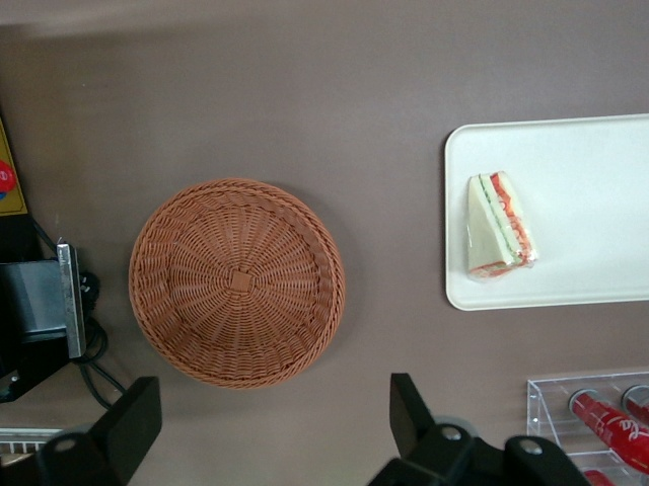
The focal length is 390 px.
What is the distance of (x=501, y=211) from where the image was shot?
1.679ft

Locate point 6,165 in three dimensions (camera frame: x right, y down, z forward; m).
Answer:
(-0.417, -0.108, 0.509)

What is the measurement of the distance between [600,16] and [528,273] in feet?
1.17

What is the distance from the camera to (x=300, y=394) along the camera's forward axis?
0.62 m

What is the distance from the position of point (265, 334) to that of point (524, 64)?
52.6 cm

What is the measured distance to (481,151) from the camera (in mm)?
549

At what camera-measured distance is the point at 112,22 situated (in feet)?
1.73

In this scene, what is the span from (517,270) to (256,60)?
479mm

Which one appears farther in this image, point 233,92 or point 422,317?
point 422,317

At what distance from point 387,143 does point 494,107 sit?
154 millimetres

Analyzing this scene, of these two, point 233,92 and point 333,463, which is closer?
point 233,92

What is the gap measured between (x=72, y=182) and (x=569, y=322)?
765mm

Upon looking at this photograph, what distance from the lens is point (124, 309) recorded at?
0.60 m

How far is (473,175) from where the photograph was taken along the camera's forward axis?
1.825ft

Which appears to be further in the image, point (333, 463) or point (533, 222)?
point (333, 463)

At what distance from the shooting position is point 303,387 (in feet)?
2.02

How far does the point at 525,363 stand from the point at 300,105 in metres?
0.52

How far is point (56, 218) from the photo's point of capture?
572 mm

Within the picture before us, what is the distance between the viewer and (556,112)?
54.0 cm

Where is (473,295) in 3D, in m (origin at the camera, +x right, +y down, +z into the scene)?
(0.218, 0.070, 0.587)

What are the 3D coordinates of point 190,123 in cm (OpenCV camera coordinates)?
(-19.2, -17.5, 54.7)
